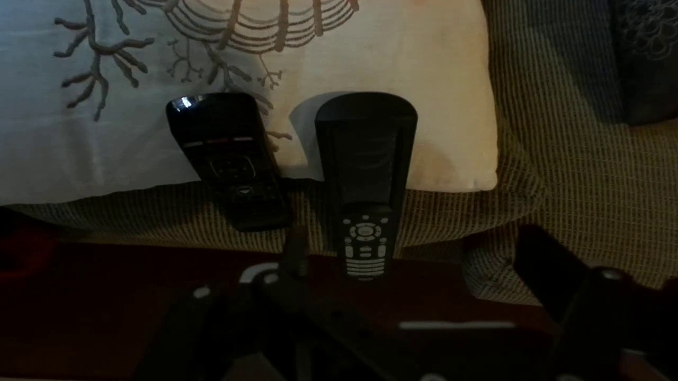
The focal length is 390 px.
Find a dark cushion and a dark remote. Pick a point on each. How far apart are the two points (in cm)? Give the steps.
Dark cushion: pixel (643, 17), depth ≈ 36.9 cm
Dark remote: pixel (217, 130), depth ≈ 22.8 cm
Offset in the image plane ≈ 38.1 cm
Depth offset = 36.9 - 22.8 = 14.1 cm
Straight-line distance = √(offset in the image plane² + depth offset²) = √(38.1² + 14.1²) = 40.6 cm
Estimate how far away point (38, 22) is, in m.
0.235
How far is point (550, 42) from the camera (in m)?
0.456
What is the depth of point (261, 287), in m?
0.111
